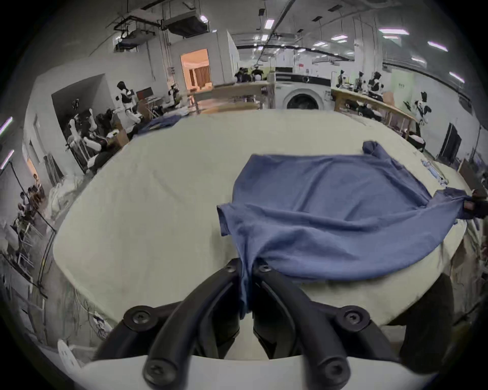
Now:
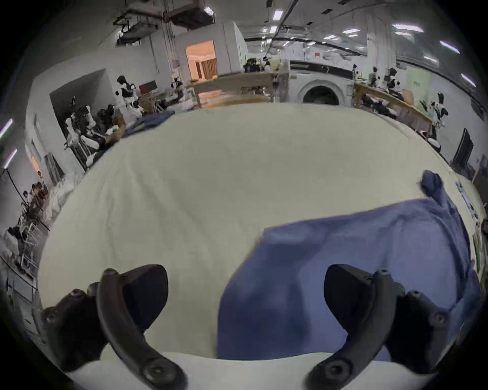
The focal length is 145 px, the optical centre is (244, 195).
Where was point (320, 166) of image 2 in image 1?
[284, 142]
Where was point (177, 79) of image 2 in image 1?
[174, 87]
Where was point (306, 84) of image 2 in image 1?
[289, 93]
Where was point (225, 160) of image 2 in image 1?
[230, 142]
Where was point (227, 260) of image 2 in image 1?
[236, 173]
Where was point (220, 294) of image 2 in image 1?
[233, 184]
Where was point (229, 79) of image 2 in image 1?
[225, 89]
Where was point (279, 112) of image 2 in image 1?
[264, 116]
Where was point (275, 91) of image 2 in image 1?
[265, 98]
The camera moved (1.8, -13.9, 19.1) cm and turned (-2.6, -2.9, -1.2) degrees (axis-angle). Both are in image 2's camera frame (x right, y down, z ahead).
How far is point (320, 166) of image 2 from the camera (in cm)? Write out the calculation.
Match in image 1: (284, 142)
Lens distortion: too large to triangulate
Estimated depth ≈ 24.5 cm
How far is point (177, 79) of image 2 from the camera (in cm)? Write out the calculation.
Match in image 1: (174, 87)
Lens distortion: too large to triangulate
Estimated depth ≈ 240.7 cm
